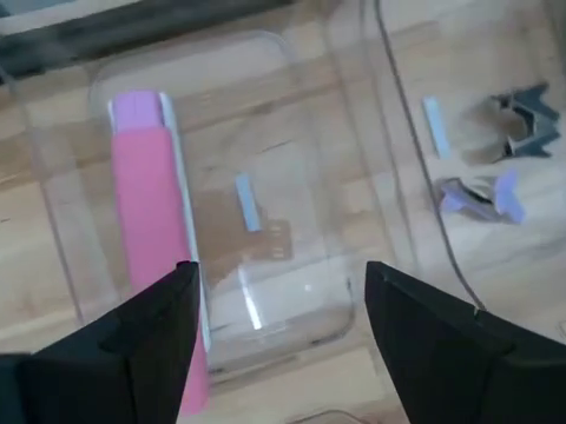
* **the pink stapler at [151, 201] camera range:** 7.5 inches.
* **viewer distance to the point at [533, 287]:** 12.0 inches.
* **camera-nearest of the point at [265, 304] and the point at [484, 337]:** The point at [484, 337].
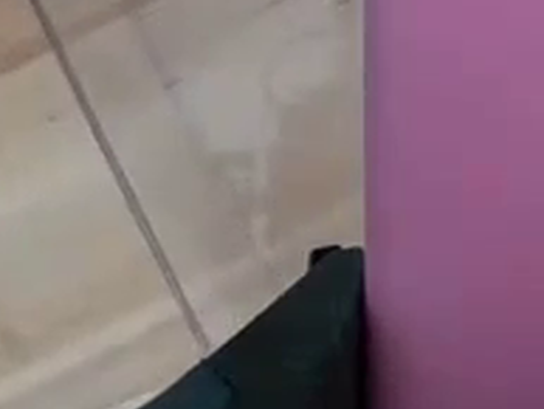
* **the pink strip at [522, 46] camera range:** 3.1 inches.
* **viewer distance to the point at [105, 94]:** 12.0 inches.
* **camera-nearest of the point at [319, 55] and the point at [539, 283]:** The point at [539, 283].
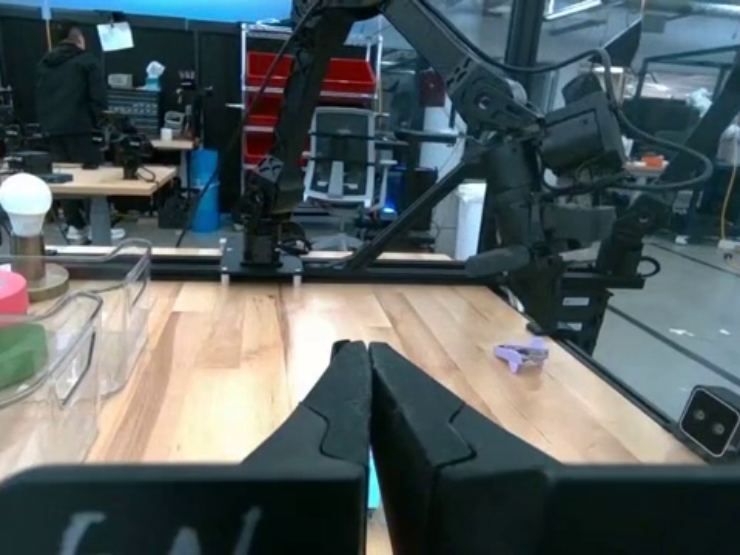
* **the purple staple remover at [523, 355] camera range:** 21.8 inches.
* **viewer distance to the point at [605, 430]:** 18.0 inches.
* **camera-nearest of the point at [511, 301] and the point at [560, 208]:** The point at [560, 208].
